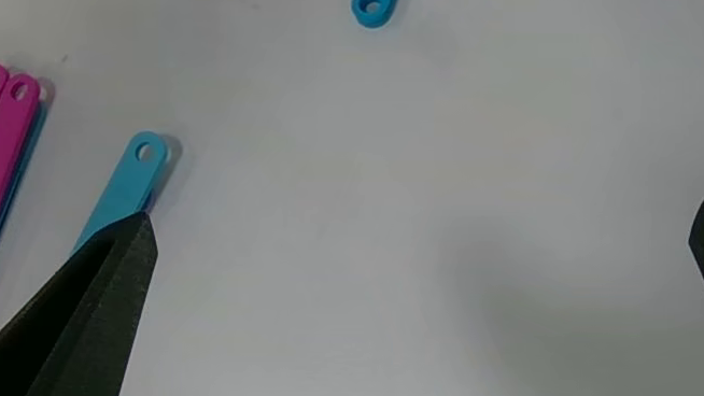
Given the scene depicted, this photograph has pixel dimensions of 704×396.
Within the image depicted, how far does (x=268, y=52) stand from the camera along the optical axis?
33.8cm

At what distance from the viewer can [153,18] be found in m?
0.362

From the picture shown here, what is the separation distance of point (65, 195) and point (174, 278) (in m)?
0.076

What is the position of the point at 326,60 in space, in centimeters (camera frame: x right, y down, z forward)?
(-1.1, -6.2, 32.9)

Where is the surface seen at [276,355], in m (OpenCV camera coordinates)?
(-0.032, 0.067, 0.292)

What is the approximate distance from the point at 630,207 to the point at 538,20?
0.300ft

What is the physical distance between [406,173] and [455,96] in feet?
0.132

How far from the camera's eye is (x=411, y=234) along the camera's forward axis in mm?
294

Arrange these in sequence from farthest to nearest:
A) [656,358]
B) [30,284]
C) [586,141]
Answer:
[30,284], [586,141], [656,358]

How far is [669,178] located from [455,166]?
0.278 ft

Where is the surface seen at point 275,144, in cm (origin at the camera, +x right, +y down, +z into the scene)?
(-3.5, -2.4, 32.3)

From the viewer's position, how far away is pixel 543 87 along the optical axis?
0.299 meters

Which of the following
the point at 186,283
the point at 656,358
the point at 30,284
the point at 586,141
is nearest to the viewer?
the point at 656,358

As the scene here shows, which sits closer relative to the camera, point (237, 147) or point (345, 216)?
point (345, 216)

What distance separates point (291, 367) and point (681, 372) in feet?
0.500

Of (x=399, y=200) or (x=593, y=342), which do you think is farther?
(x=399, y=200)

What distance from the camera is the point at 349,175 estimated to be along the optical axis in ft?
1.013

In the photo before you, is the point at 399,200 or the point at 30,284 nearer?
the point at 399,200

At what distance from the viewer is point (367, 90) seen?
1.047 ft

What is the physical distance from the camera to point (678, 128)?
0.915ft

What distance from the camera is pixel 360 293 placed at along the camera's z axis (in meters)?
0.291

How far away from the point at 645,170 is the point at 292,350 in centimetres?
16.1

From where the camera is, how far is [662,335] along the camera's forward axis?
257 millimetres
